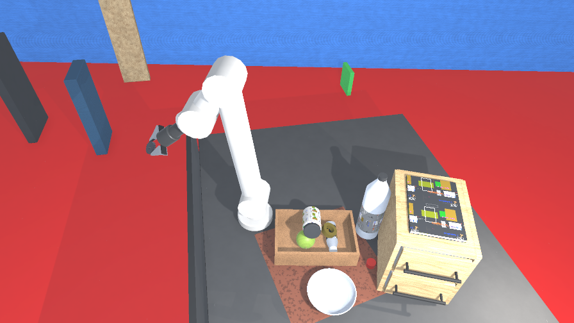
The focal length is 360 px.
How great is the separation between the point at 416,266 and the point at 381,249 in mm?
203

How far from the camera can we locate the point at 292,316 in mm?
1175

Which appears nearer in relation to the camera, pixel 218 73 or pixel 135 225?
pixel 218 73

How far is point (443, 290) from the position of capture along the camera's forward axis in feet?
3.772

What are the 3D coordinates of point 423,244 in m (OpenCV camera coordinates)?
(0.397, 0.242, 1.048)

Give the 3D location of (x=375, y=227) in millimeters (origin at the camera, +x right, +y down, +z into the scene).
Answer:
(332, 250, 1355)

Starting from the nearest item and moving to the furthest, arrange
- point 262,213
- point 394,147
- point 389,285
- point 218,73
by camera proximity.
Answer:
point 218,73, point 389,285, point 262,213, point 394,147

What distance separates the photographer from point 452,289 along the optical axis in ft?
3.724

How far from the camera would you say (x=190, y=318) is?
969 mm

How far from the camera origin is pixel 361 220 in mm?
1357

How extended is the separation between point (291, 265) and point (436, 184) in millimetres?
580

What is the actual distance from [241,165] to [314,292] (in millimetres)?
499

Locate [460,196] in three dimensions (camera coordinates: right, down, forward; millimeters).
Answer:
(576, 116, 1190)

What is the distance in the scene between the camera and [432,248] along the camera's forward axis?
40.92 inches

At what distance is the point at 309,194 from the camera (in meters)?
1.565

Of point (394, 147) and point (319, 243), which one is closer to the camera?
point (319, 243)

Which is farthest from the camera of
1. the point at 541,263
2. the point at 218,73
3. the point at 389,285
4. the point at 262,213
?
the point at 541,263

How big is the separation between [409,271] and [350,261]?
10.68 inches

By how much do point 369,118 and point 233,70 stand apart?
1.149 m

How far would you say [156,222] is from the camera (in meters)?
2.376

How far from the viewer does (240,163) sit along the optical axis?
3.955ft

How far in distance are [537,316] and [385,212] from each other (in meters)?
0.589

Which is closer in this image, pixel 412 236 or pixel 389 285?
pixel 412 236
